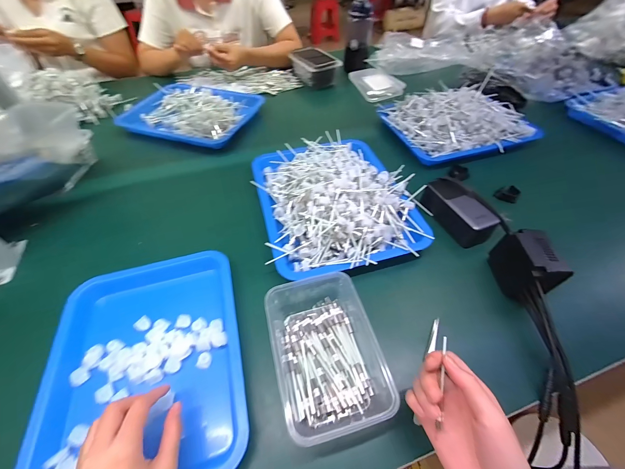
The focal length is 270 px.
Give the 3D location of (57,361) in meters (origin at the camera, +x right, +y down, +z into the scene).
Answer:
(-0.313, 0.156, 0.328)

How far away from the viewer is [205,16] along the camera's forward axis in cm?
92.8

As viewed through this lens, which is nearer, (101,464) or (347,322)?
(101,464)

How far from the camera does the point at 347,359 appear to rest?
332 millimetres

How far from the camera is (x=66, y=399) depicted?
12.46 inches

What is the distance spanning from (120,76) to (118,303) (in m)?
1.080

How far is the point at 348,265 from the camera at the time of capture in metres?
0.376

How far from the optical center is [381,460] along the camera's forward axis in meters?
0.299

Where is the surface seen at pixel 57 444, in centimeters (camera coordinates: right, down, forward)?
(-27.8, 22.9, 29.2)

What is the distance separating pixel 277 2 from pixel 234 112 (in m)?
0.525

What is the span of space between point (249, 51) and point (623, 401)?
1.854 m

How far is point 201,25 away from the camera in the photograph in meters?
0.950

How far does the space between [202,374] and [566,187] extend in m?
1.367

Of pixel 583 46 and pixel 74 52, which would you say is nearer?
pixel 74 52

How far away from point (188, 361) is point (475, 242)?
18.42 inches

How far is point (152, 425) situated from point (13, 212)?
17.88 inches

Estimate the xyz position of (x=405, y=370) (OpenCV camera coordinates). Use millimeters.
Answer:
(117, 171, 338)

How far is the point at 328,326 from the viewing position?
36.4cm

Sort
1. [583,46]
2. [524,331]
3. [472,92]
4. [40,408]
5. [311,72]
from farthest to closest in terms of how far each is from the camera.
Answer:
[583,46] → [311,72] → [472,92] → [524,331] → [40,408]

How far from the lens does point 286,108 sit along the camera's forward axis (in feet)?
2.744

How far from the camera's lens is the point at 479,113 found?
2.064 feet

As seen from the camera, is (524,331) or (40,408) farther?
(524,331)

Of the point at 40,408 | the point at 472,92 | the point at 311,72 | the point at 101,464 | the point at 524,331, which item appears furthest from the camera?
the point at 311,72
